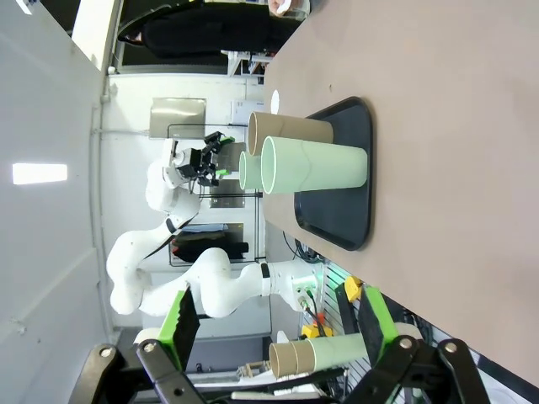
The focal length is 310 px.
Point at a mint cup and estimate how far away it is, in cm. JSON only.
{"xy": [296, 166], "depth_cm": 42.4}
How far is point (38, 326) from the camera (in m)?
1.96
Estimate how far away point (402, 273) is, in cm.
39.1
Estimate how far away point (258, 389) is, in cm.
60.7
